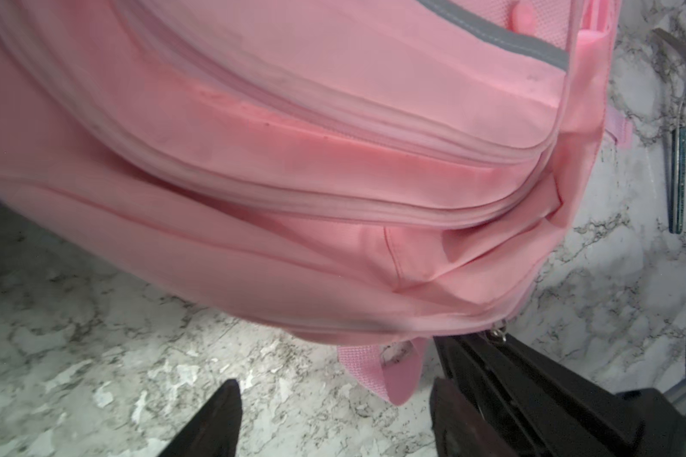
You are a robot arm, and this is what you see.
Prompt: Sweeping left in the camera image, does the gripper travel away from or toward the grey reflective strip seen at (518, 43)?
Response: away from

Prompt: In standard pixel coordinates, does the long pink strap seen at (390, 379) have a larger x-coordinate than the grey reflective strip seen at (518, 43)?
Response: no

